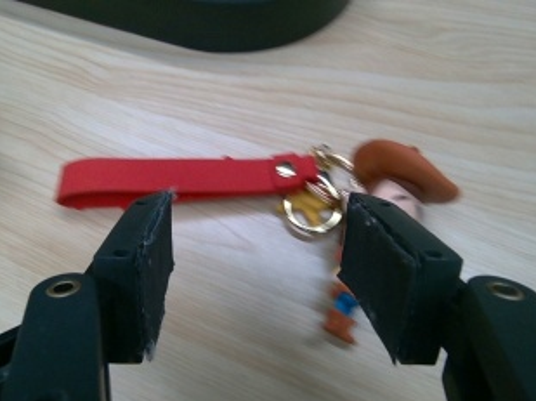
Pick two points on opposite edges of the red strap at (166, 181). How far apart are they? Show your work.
True size ≈ 10.2 cm
Endpoints: (61, 183), (314, 179)
Size in pixels = √((314 − 61)² + (183 − 179)²) = 253 px
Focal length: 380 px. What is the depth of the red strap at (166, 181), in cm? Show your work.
Depth = focal length × true size ÷ size in pixels = 380 × 10.2 ÷ 253 = 15.3 cm
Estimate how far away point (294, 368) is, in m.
0.130
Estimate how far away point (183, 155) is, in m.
0.173
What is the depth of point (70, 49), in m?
0.209
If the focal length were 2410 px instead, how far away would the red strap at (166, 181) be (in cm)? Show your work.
Depth = focal length × true size ÷ size in pixels = 2410 × 10.2 ÷ 253 = 97.2 cm
